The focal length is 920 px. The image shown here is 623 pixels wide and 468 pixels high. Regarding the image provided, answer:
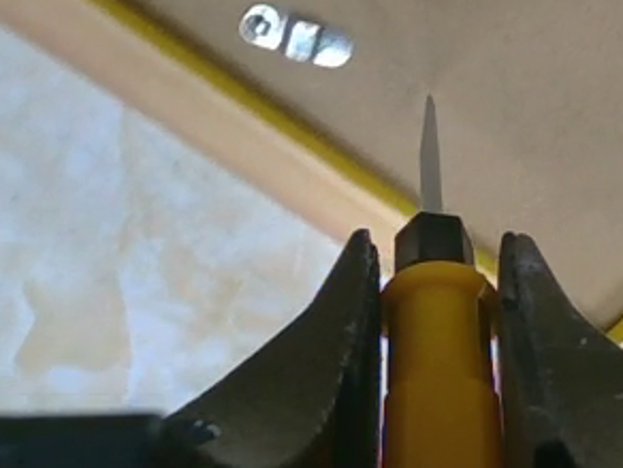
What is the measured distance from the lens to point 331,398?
0.088m

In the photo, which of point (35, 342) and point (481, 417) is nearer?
point (481, 417)

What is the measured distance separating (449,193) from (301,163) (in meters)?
0.035

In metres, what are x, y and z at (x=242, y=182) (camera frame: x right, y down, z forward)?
(-0.016, -0.013, 0.228)

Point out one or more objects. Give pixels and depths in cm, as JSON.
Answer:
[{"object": "yellow-handled screwdriver", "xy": [442, 364], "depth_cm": 10.8}, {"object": "metal clip", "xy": [297, 33], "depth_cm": 19.7}]

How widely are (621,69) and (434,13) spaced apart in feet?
0.145

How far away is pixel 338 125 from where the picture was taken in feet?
0.685

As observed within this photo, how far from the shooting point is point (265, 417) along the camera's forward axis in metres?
0.084

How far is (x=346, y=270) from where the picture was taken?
13.3 cm

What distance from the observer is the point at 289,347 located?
104 millimetres

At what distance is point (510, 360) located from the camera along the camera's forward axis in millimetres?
103

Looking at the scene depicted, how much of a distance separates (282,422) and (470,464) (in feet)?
0.075

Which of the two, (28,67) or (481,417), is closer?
(481,417)

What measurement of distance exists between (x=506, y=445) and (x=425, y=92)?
0.379 ft

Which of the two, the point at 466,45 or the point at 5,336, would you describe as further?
the point at 5,336

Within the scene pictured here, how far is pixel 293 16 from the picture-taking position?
0.195 meters

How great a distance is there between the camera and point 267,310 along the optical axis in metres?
0.248

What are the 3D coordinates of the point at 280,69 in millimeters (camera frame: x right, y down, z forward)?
(-6, -36, 202)
